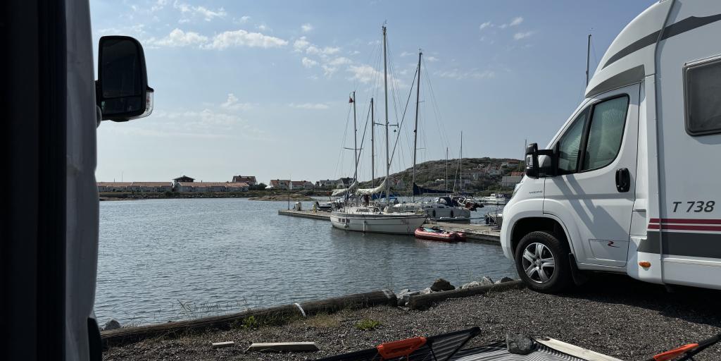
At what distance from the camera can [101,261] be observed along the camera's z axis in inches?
1006

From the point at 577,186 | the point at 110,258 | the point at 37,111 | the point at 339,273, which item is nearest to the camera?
the point at 37,111

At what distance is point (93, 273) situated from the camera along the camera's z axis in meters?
2.01

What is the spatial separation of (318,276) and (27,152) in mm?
18745

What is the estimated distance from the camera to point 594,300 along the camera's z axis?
23.2 feet

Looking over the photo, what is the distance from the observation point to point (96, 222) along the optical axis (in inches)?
78.8

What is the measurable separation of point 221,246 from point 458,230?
15528 millimetres

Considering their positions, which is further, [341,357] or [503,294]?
[503,294]

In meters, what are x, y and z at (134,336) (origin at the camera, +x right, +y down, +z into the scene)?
(-2.53, 1.75, 5.65)

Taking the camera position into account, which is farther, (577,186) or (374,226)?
(374,226)

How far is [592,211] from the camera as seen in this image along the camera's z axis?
6.65 metres

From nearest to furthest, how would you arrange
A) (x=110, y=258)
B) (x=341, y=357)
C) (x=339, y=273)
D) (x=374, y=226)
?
(x=341, y=357) → (x=339, y=273) → (x=110, y=258) → (x=374, y=226)

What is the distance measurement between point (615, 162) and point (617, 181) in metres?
0.26

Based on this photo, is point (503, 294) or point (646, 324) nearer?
point (646, 324)

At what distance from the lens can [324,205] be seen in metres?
72.1

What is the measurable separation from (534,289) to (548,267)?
47cm

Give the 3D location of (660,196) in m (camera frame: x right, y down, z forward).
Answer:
(3.30, 0.17, 5.55)

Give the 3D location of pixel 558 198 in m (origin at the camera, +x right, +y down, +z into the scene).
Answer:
(2.78, 0.25, 7.11)

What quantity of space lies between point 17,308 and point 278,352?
12.8 ft

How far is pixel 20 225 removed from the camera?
1.70 meters

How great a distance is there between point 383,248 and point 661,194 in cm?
2445

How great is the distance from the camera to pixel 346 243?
33.1m

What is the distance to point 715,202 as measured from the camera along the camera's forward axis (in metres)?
5.06
